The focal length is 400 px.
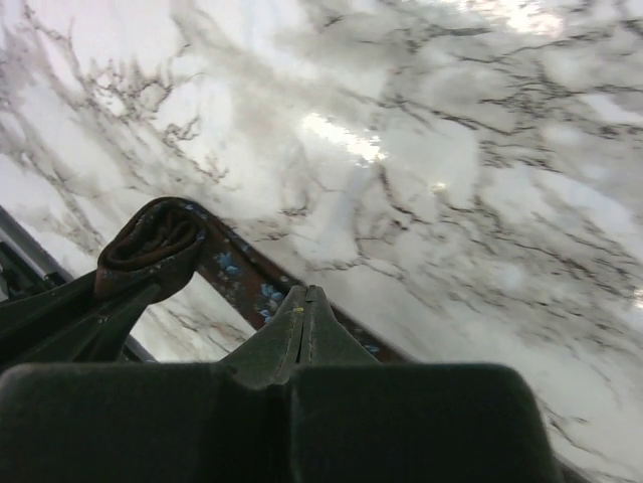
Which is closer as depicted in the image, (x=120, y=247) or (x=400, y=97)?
(x=400, y=97)

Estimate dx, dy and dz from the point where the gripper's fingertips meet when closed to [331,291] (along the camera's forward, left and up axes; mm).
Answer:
(50, -10, -4)

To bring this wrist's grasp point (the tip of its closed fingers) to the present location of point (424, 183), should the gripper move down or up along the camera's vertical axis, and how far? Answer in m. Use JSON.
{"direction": "up", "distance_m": 0.043}

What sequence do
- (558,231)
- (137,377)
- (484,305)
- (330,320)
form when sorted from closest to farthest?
(137,377) → (330,320) → (558,231) → (484,305)

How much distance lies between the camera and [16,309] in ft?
0.513

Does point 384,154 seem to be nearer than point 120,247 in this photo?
Yes

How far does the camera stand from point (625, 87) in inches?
4.44

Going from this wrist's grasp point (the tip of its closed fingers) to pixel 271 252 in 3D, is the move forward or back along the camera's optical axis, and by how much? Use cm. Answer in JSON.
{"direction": "forward", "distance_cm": 6.3}

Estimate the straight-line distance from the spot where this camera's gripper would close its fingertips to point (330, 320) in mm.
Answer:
43

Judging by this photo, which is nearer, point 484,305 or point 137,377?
point 137,377

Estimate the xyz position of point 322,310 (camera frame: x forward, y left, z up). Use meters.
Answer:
(0.116, 0.001, -0.020)

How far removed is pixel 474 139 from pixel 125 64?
0.201 metres

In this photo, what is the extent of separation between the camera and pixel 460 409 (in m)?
0.032

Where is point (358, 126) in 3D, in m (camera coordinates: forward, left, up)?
(0.161, -0.014, 0.048)

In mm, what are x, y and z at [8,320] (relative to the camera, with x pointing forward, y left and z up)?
(151, 122, -30)

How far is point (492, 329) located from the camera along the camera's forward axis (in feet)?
0.523

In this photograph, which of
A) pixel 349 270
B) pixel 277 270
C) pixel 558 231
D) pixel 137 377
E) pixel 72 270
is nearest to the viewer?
pixel 137 377

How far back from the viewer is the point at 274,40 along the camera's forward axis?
6.64 inches

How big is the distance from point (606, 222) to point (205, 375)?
0.138m

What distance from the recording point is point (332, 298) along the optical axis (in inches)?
7.89

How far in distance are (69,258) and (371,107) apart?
0.327 meters

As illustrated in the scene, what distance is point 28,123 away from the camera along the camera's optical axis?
0.312 metres

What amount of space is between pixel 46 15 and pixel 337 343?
295 millimetres

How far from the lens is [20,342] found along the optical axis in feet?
0.506

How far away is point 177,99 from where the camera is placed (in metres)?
0.213

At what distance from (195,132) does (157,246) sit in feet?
0.211

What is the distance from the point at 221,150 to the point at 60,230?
231 millimetres
